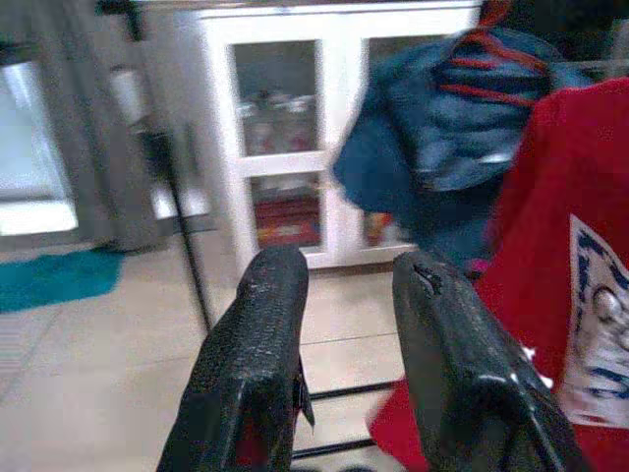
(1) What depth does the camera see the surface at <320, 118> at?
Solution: 1.084 m
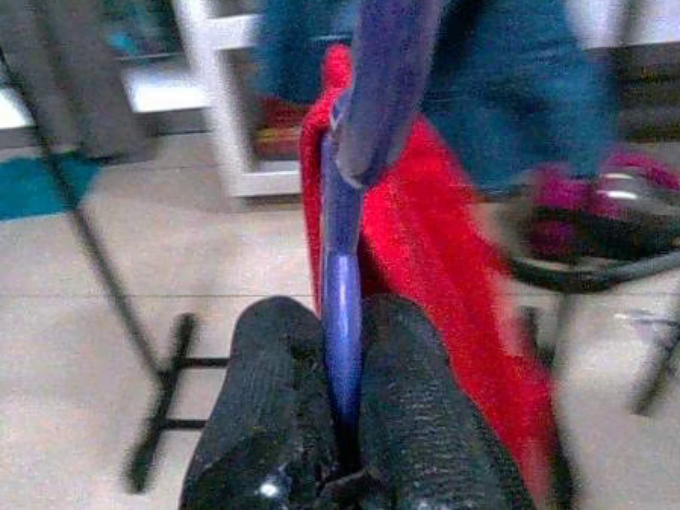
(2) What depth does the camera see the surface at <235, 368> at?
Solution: 0.072 m
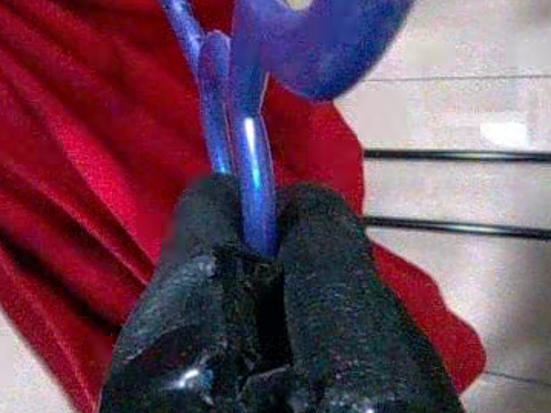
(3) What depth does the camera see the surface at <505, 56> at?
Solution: 1.055 m
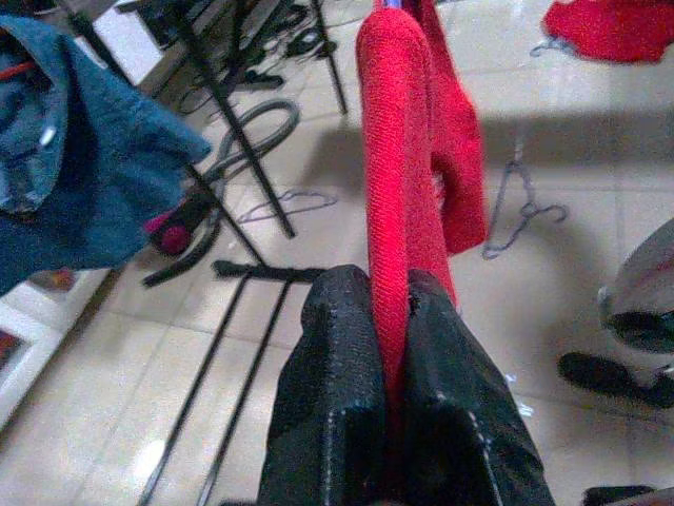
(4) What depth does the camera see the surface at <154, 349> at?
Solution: 1.082 m
